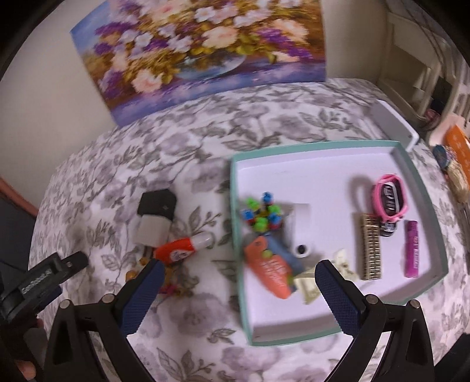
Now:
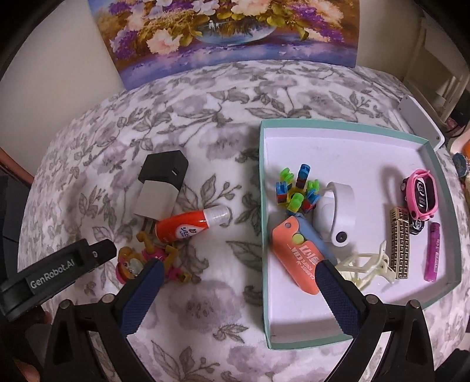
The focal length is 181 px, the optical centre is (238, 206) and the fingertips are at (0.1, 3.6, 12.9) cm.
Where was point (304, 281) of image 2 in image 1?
[275, 288]
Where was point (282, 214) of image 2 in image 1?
[254, 234]
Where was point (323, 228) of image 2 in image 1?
[289, 243]
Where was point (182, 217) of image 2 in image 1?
[174, 244]
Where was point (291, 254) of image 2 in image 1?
[261, 267]
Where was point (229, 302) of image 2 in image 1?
[218, 310]
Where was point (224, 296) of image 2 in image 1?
[213, 306]
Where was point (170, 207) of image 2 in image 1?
[165, 236]
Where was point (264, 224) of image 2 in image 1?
[238, 244]
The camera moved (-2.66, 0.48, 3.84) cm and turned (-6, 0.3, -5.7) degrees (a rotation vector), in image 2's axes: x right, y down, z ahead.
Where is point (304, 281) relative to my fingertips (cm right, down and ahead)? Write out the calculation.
Same point in image 1: (275, 288)
Lens distortion: too large to triangulate
Estimated depth ~ 13.3 cm
Right of the camera ~ 5.5 cm
Down from the camera ~ 6.1 cm
Offset = (right, down, depth) - fingertips = (5.5, 6.1, 13.3) - (0.1, 3.6, 12.9) = (5.4, 2.5, 0.4) cm
Between the fingers? no
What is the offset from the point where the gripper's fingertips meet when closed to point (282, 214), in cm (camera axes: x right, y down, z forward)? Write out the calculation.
Same point in image 1: (254, 234)
Lens distortion: small
Without the rotation = (254, 234) rotated by (6, -0.3, 5.7) degrees = (251, 216)
Shift in x = 251 - 282 = -31 px
Pixels from centre = 251 - 238 = 13 px
Depth = (focal length * move right - pixels from centre * move ahead) / shift = (181 * (-2.66) - 13 * 3.84) / (-31) = (-481.46 - 49.92) / (-31) = -531.38 / (-31) = 17.1 cm
Right of the camera ~ 4.3 cm
Down from the camera ~ 0.7 cm
Offset = (right, down, depth) - fingertips = (4.3, 0.7, 17.1) - (0.1, 3.6, 12.9) = (4.2, -2.9, 4.2) cm
Between the fingers? no
